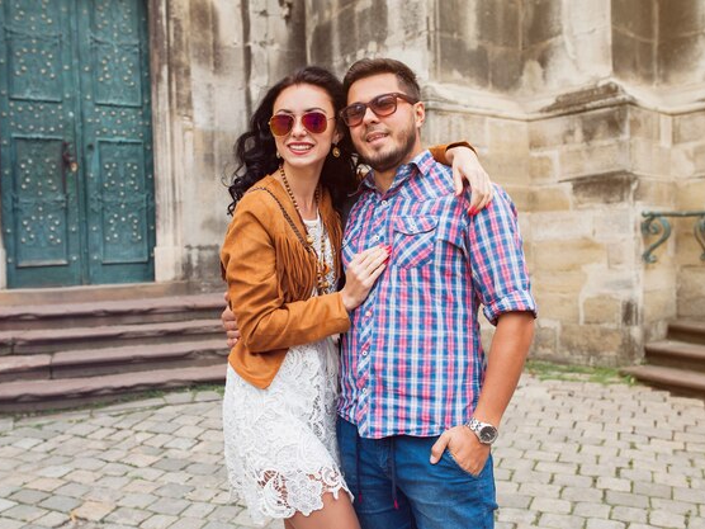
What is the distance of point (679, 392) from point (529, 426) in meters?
1.66

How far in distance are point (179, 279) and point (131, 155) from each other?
1.55 meters

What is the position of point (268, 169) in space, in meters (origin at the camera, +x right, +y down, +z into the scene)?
(-0.27, -0.31, 2.04)

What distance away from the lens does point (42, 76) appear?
22.3 feet

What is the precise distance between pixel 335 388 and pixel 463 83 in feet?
16.4

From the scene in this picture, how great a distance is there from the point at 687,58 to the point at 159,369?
5.84 metres

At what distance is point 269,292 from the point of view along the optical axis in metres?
1.68

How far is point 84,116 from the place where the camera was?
7031mm

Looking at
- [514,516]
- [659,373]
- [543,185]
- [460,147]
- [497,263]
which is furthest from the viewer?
[543,185]

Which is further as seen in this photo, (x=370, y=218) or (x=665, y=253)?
(x=665, y=253)

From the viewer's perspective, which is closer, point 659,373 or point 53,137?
point 659,373

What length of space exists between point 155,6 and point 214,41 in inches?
29.6

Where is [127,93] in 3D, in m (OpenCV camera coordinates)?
(-2.60, -1.98, 7.27)

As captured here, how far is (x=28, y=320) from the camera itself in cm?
588

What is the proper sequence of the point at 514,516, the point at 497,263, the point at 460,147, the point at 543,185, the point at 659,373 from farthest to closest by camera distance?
the point at 543,185 > the point at 659,373 > the point at 514,516 > the point at 460,147 > the point at 497,263

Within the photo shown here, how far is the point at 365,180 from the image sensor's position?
1.91 meters

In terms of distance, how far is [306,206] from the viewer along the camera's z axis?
6.30ft

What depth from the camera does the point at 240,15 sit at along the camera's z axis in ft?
25.3

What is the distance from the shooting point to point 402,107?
5.73 feet

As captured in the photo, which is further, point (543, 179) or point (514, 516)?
point (543, 179)

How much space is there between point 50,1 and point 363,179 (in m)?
6.42

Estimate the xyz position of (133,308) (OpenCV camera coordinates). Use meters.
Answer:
(-2.13, 0.43, 6.13)

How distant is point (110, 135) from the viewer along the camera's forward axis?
7189 millimetres
